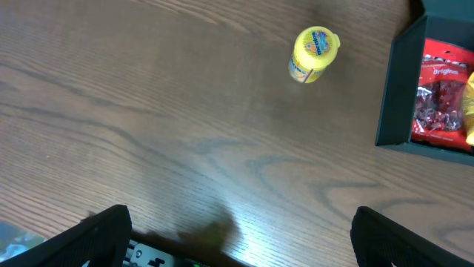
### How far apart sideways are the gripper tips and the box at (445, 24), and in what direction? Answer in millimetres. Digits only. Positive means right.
282

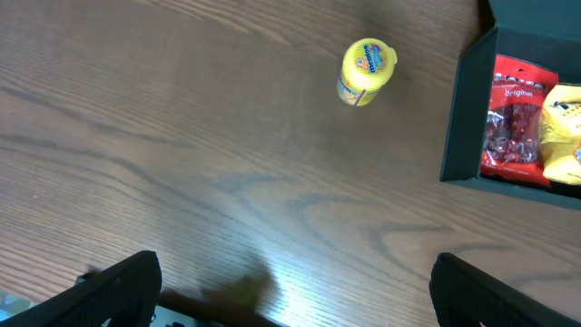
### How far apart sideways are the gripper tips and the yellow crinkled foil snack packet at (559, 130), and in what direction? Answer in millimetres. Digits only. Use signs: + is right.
336

